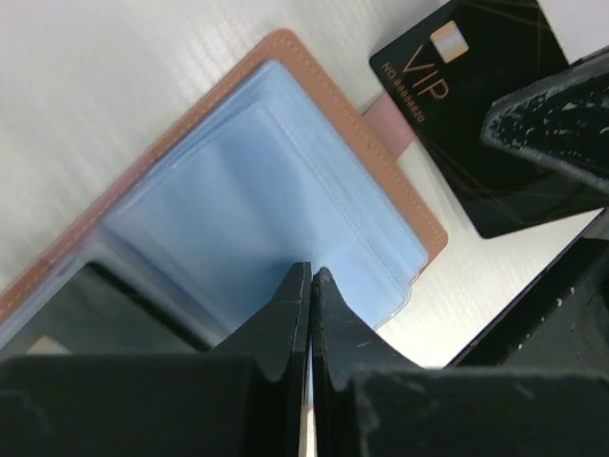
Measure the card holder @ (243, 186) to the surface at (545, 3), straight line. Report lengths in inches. 6.2 inches or so.
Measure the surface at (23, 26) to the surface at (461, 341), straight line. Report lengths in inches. 7.7 inches or so.
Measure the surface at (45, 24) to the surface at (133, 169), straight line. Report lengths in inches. 1.7 inches or so.
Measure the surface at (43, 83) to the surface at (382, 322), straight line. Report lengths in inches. 5.3 inches or so.
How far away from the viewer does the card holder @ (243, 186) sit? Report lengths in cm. It's 13.8 centimeters away.
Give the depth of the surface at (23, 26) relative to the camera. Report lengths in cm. The camera is 11.4 centimeters from the surface at (23, 26).
